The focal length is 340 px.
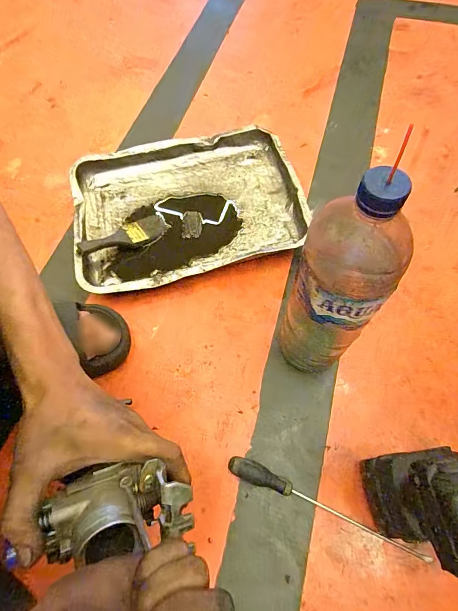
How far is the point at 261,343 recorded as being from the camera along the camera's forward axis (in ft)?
1.676

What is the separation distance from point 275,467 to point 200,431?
10.7 centimetres

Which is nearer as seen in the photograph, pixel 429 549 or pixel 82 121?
pixel 429 549

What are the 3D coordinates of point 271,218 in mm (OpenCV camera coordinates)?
(75, -153, 605)

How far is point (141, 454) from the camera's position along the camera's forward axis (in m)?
0.254

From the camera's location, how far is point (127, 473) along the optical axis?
0.258 metres

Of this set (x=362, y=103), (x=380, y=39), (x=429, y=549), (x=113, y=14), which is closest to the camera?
(x=429, y=549)

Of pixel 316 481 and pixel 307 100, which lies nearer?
pixel 316 481

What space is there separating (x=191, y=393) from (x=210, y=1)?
113.9cm

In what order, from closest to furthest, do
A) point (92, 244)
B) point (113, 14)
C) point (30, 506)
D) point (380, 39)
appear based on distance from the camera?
point (30, 506) < point (92, 244) < point (380, 39) < point (113, 14)

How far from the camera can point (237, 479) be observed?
433mm

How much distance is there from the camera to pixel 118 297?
54.7cm

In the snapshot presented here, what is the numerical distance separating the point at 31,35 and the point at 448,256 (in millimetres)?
1130

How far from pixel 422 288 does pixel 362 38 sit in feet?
2.281

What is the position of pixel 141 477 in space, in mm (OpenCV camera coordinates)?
(-64, 127, 254)

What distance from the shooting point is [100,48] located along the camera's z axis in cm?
88.0

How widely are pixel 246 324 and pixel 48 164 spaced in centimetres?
54.0

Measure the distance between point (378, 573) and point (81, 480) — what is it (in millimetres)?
351

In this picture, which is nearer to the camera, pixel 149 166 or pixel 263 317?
pixel 263 317

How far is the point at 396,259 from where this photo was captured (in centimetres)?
25.7

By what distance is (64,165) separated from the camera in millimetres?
711

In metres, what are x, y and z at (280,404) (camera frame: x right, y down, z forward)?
(0.071, 0.136, 0.476)

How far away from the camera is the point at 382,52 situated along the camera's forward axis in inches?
32.09
